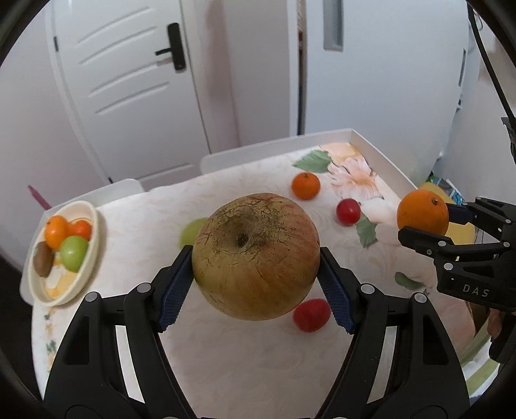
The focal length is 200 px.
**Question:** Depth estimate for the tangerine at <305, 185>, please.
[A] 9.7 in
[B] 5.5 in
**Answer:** A

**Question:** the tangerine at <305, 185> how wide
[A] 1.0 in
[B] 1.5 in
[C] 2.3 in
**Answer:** B

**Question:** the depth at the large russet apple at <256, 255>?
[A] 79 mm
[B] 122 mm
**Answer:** A

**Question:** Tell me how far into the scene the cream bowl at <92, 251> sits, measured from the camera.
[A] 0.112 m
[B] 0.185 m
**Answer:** B

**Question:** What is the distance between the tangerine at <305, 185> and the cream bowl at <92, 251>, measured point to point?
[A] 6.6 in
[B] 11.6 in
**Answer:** B

